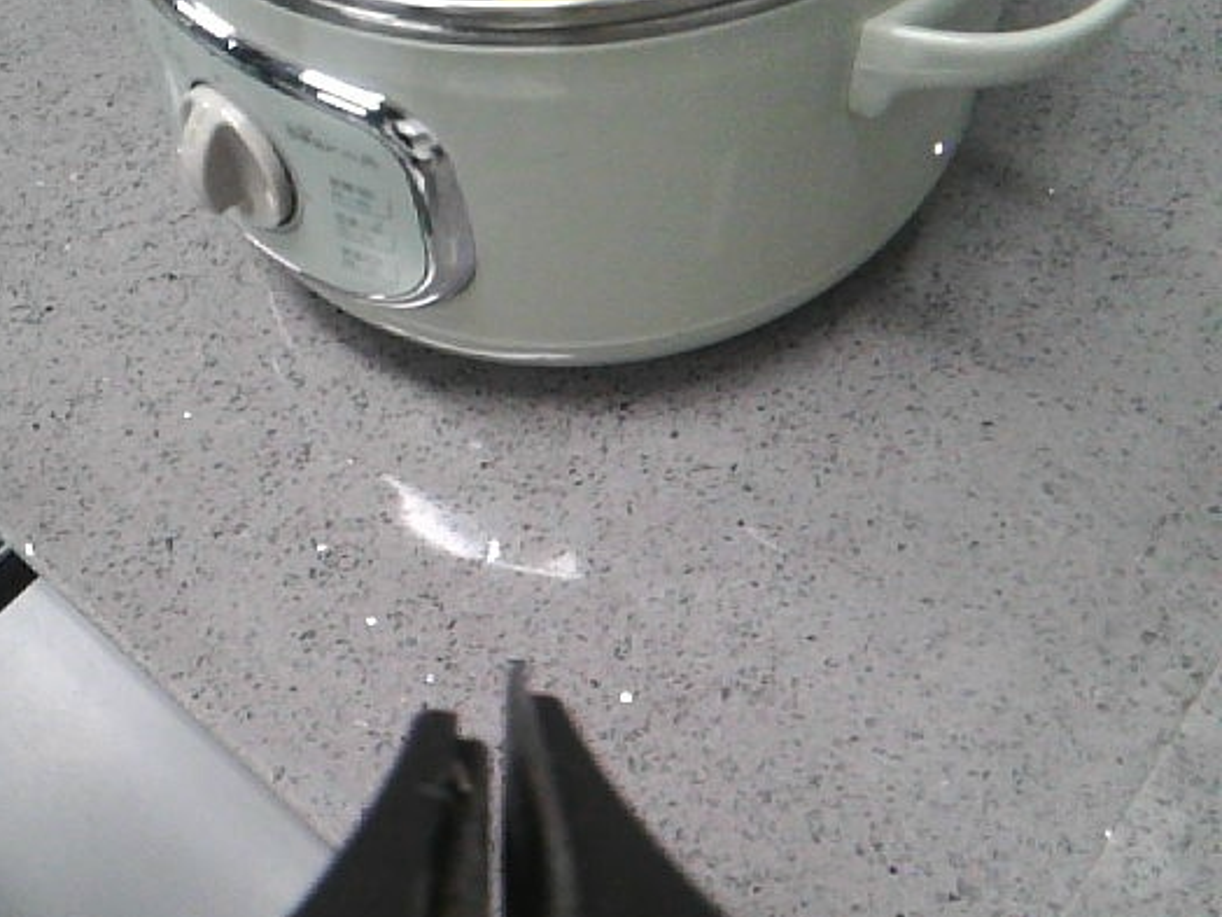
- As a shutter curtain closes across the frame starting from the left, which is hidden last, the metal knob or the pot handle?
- The pot handle
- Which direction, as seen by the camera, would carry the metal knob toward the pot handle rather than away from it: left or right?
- Right
